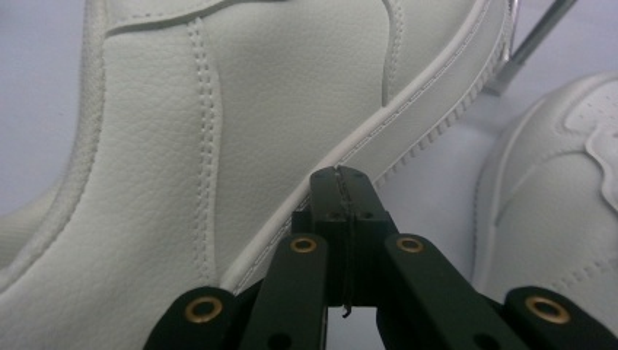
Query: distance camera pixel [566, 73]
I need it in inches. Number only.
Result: 10.1
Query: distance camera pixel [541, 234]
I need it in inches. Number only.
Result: 5.3
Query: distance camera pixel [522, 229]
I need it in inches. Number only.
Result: 5.6
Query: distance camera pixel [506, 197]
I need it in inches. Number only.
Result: 6.1
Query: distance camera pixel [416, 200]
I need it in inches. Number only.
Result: 7.6
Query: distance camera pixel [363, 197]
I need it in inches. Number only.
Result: 3.5
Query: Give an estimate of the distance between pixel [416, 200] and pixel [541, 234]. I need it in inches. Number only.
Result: 2.7
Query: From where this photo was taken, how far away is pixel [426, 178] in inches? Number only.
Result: 7.9
